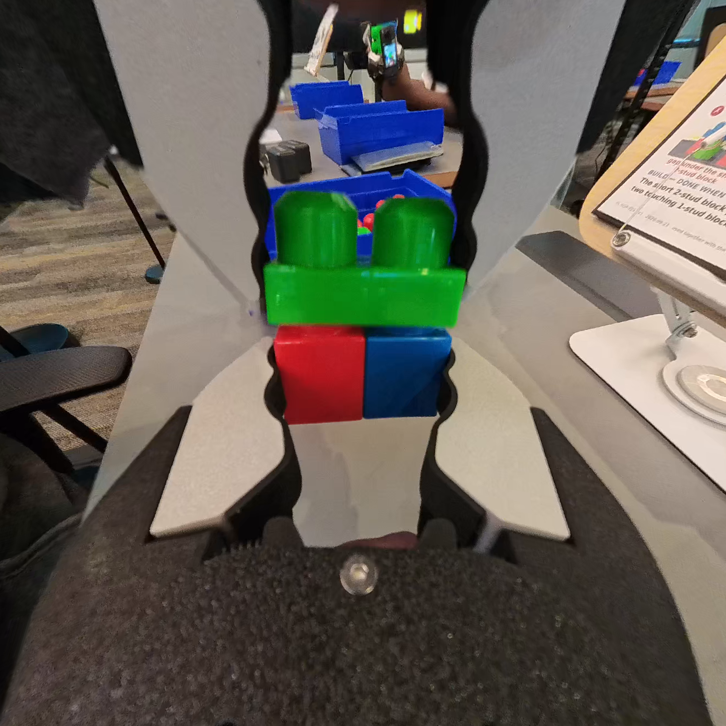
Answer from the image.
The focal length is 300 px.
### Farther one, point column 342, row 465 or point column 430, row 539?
Point column 342, row 465

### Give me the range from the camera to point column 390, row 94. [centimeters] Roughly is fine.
96cm

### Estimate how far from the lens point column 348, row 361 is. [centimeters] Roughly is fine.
11cm

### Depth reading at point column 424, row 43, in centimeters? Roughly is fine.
286cm

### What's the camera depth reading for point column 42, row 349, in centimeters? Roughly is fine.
134cm

